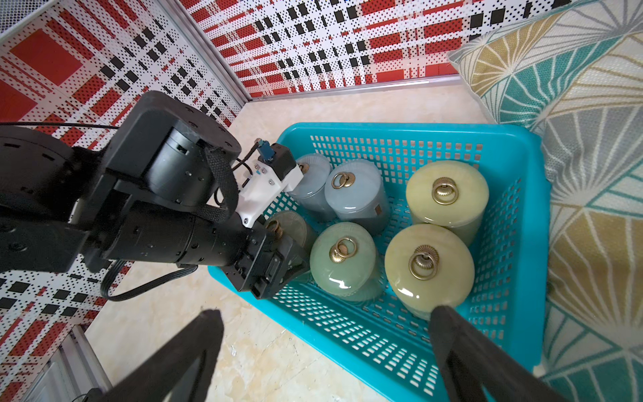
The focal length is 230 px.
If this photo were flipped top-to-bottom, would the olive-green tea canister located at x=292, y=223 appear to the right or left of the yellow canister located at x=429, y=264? left
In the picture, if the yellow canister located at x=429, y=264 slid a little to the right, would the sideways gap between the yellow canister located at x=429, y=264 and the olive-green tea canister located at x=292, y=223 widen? yes
